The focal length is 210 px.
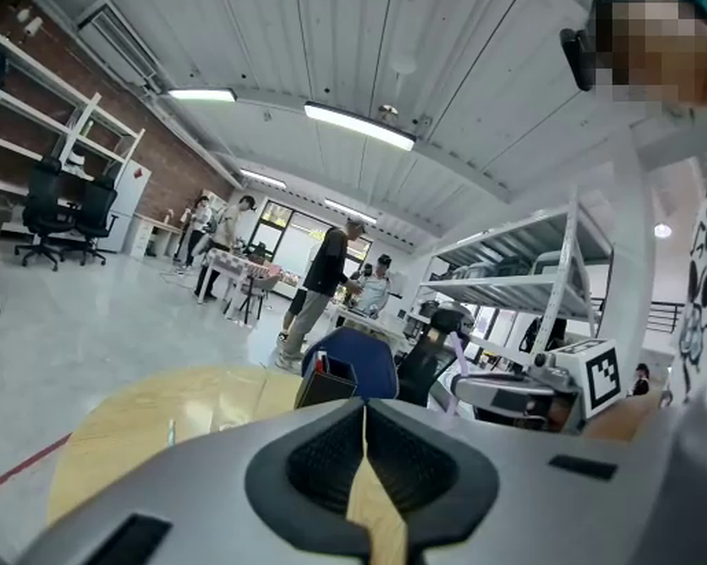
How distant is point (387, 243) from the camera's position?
15.755 feet

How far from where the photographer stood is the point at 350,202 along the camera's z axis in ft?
15.08

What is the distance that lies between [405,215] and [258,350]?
3.69 metres

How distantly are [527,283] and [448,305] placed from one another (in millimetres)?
1167

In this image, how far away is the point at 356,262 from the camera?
15.635 ft

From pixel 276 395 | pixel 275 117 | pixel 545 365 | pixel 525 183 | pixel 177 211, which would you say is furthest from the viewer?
pixel 177 211

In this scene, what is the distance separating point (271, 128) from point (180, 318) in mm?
3267

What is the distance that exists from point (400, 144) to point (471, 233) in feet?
7.47

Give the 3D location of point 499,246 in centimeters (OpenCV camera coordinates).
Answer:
(133.2, -35.2, 166.2)

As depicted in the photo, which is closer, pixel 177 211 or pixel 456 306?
pixel 456 306

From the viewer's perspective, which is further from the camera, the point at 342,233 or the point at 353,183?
the point at 353,183

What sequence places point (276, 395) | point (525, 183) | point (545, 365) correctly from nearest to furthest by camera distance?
point (545, 365), point (276, 395), point (525, 183)

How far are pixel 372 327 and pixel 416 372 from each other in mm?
922

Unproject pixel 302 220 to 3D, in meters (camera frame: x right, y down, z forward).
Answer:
(-1.227, -1.516, 4.886)

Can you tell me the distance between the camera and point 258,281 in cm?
278.8

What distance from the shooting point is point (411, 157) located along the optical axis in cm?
261.4

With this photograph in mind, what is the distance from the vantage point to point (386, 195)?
3.98m

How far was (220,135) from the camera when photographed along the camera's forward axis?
3557 millimetres

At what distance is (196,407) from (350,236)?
203.1 centimetres

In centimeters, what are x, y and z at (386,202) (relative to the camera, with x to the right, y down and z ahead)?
(68.0, -169.5, 420.0)

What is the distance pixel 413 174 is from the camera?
297.5 centimetres

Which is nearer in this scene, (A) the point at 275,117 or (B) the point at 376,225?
(A) the point at 275,117

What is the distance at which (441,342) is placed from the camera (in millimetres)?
1419
